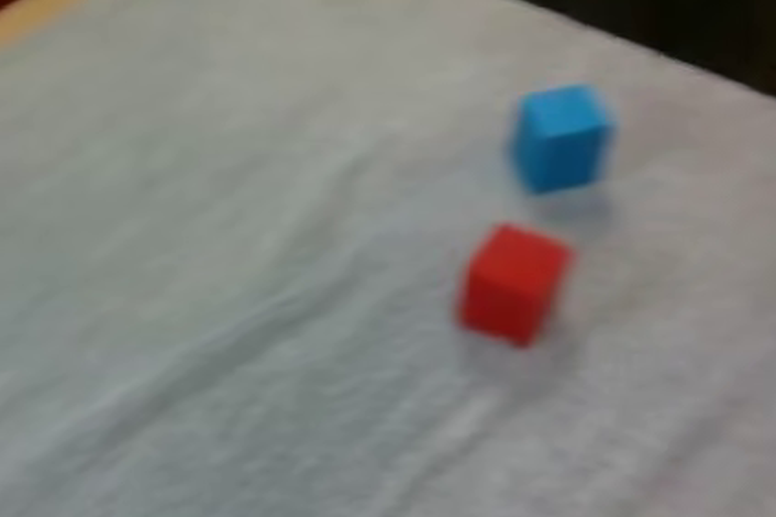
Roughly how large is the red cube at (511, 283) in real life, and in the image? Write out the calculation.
True span ~ 5.3 cm
Edge pixels: (492, 334), (531, 231)
Span in the image = sqrt((531 - 492)**2 + (334 - 231)**2) = 110 px
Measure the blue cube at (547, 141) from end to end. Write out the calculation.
True span ~ 5.4 cm
Edge pixels: (512, 148), (611, 129)
Span in the image = sqrt((611 - 512)**2 + (148 - 129)**2) = 101 px
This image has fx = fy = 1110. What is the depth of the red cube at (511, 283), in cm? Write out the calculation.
Distance = focal length * true span / span in the image = 1110 * 5.3 / 110 = 53.5 cm
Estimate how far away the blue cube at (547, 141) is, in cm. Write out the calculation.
Distance = focal length * true span / span in the image = 1110 * 5.4 / 101 = 59.3 cm
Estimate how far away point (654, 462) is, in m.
0.483
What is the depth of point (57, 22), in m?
0.752
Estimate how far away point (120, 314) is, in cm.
56.6
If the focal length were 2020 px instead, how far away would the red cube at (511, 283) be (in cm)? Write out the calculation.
Distance = focal length * true span / span in the image = 2020 * 5.3 / 110 = 97.3 cm
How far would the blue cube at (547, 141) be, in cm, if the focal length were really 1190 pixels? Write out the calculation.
Distance = focal length * true span / span in the image = 1190 * 5.4 / 101 = 63.6 cm
